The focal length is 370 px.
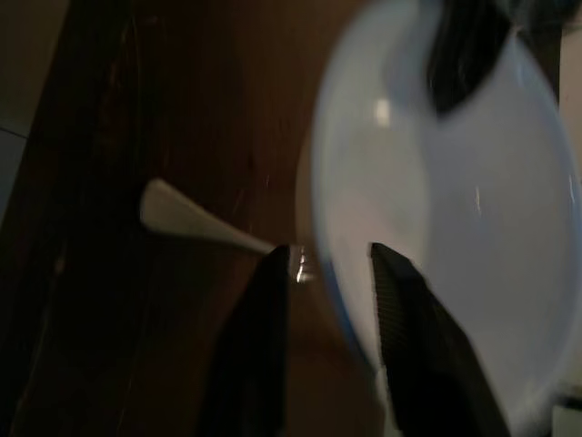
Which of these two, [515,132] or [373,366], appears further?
[515,132]

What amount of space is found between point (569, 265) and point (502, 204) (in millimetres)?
39

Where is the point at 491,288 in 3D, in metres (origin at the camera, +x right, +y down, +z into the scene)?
(0.089, 0.033, 0.161)

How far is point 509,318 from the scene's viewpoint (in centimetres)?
16.0

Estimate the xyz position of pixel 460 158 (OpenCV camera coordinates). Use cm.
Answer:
(7.9, -2.5, 17.0)

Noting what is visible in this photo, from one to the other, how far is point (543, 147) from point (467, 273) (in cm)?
6.8

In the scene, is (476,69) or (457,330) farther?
(476,69)

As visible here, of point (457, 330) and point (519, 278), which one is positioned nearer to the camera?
point (457, 330)

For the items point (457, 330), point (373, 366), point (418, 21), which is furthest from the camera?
point (418, 21)

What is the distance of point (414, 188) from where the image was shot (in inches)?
6.44

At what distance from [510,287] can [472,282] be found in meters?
0.02

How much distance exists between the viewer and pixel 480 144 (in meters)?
0.17

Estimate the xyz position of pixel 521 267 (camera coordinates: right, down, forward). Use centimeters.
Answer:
(10.7, 2.5, 16.9)

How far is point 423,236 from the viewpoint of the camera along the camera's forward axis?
0.529 feet

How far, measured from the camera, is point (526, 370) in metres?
0.16

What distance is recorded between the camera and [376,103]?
0.540ft

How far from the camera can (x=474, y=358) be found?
0.07 metres

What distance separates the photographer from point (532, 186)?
6.79 inches

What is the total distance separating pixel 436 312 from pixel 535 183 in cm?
13.4

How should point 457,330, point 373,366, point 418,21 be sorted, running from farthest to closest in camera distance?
point 418,21 > point 373,366 > point 457,330

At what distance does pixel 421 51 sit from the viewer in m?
0.15

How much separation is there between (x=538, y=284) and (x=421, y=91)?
10.2 cm
